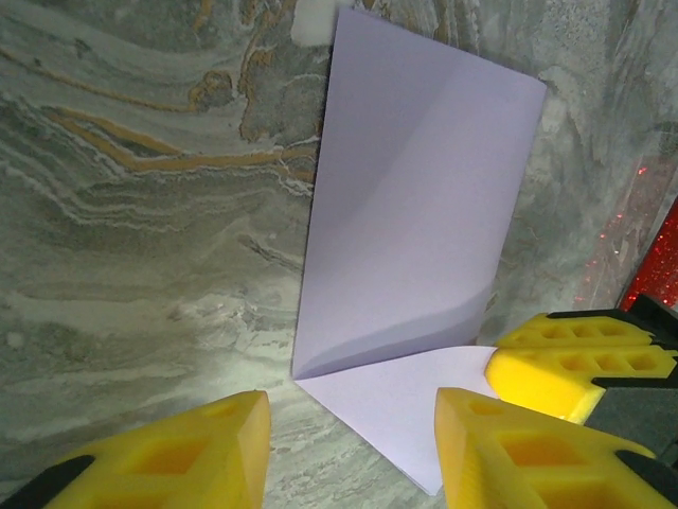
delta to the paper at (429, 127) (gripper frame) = right: 0.02 m, then up: 0.05 m, then forward: 0.06 m
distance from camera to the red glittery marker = 0.39 m
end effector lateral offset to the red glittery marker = right: 0.29 m
